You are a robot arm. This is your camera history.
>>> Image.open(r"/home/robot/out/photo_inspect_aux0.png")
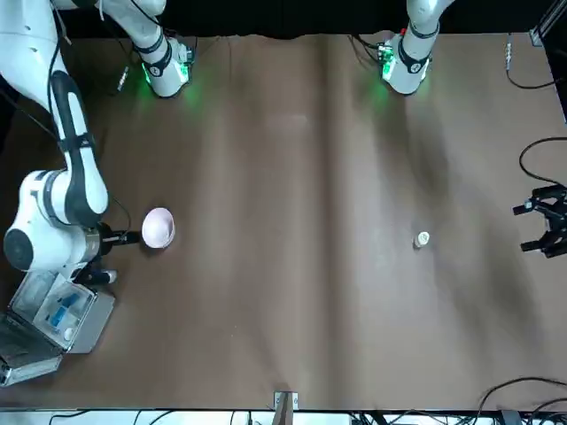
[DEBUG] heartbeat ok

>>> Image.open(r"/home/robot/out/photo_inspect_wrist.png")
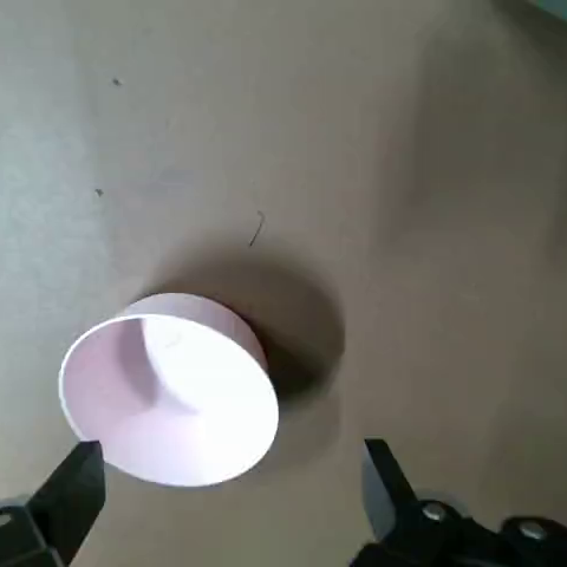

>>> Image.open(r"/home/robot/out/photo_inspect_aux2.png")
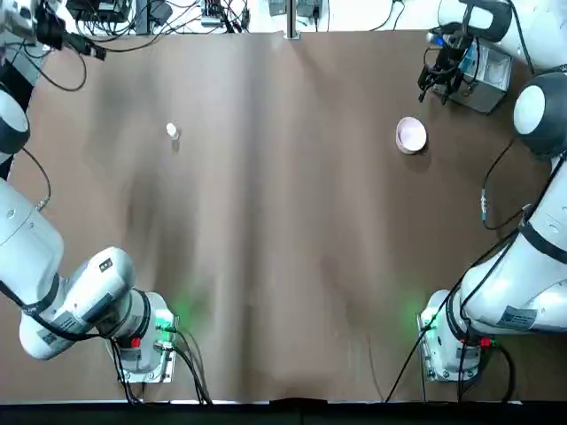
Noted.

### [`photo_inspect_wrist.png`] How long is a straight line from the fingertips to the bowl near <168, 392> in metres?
0.158m.

